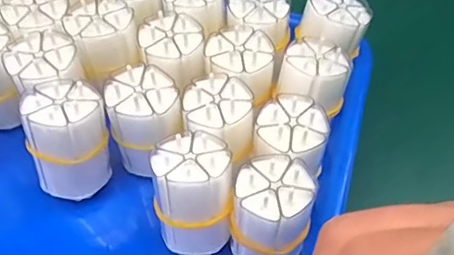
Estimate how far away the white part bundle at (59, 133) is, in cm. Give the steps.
Edges: (65, 79), (66, 199)
Actual size ≈ 6.6 cm
Size in pixels = √((66 − 65)² + (199 − 79)²) = 120 px
Focal length ≈ 530 px
Distance from the camera = focal length × actual size ÷ size in pixels = 530 × 6.6 ÷ 120 = 29.1 cm
